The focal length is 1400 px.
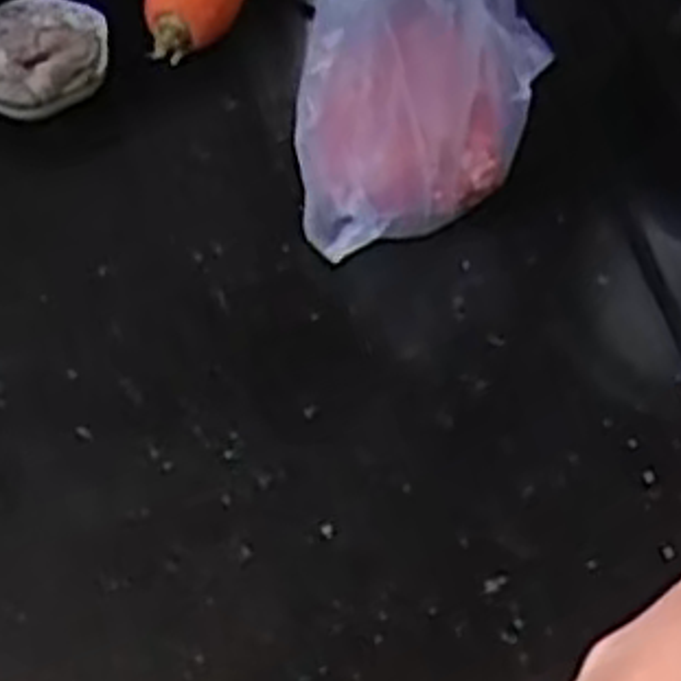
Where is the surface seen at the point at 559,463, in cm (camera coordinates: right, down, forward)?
(10.9, 6.1, 69.9)

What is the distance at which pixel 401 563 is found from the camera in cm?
67.1

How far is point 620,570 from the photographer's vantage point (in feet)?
2.17

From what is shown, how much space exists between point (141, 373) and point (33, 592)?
0.13m

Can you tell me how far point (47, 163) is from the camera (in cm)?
82.0

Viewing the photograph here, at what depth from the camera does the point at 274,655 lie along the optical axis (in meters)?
0.64

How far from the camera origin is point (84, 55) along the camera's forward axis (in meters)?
0.82

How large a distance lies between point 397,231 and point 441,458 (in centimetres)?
13.0

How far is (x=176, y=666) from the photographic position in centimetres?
64.4

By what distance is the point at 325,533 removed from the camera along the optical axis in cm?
67.9

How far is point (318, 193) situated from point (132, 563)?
22.6 centimetres

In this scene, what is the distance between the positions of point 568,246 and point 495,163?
0.214 ft

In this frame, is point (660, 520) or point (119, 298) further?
point (119, 298)

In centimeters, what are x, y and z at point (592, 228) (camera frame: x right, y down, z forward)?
(14.3, -6.3, 78.6)

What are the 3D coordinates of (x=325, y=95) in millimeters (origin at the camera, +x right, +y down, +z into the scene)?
(-8, -127, 719)

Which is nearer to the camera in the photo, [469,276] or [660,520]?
[660,520]

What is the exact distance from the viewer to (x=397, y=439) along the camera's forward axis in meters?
0.71

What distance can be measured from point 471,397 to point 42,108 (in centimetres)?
30.9

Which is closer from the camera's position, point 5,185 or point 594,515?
point 594,515

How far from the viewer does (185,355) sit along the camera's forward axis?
73.5cm

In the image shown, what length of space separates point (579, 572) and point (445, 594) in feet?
0.21
